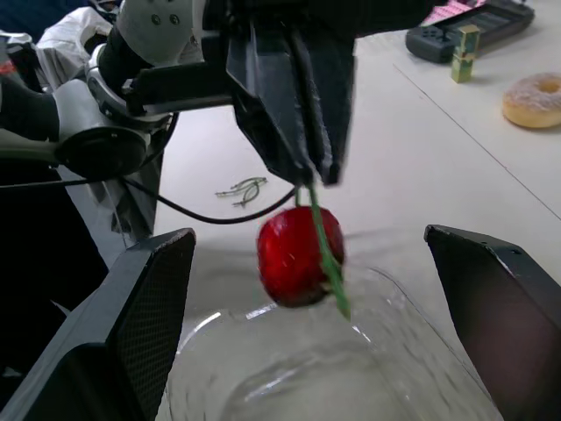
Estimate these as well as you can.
Question: How much greater is the camera distance to the doughnut seen at (535, 99) than to the stem seen at (323, 237) (cm)? Leave out the unit.
Answer: 29.7

Question: how far away is pixel (92, 23) from the camera in this shot
Give it in cm. Leave out the unit.
Answer: 103.7

Question: How much distance separates the camera from pixel (421, 39) (cm)? Leave out the unit.
Answer: 53.5

Question: Pixel (136, 153) closer than pixel (93, 18)? Answer yes or no.
Answer: Yes.

